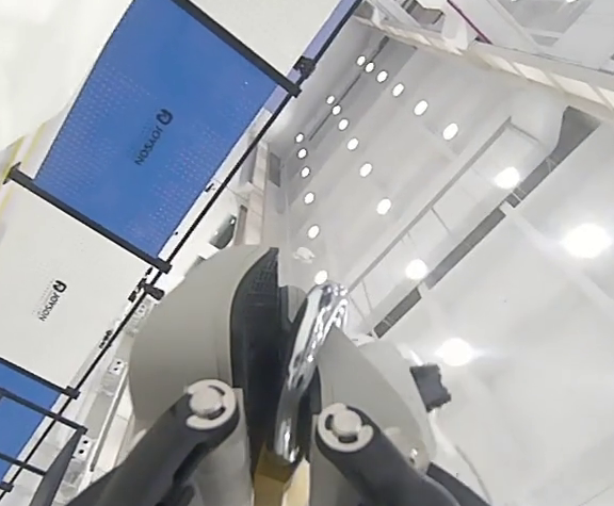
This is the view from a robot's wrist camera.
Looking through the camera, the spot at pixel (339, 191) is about 1246.6 centimetres away.
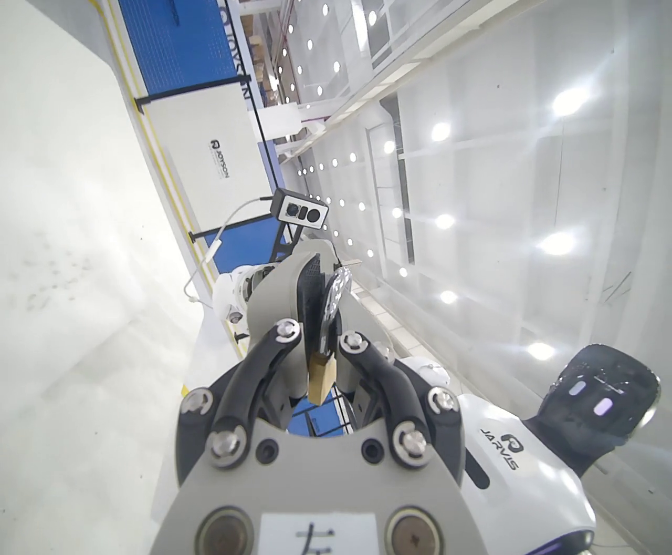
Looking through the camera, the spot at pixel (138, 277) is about 39.8 centimetres away.
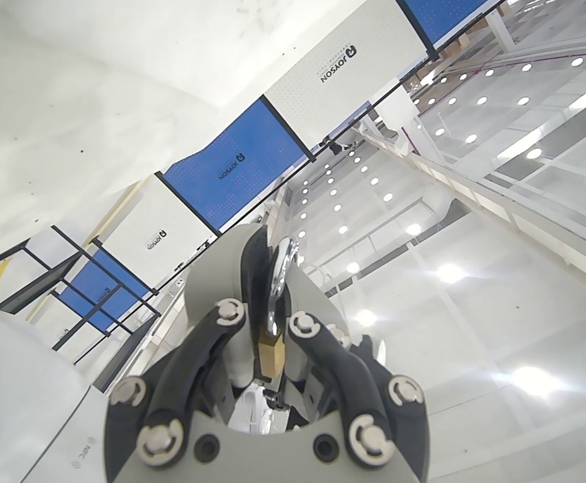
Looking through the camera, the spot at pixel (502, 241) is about 818.9 centimetres away.
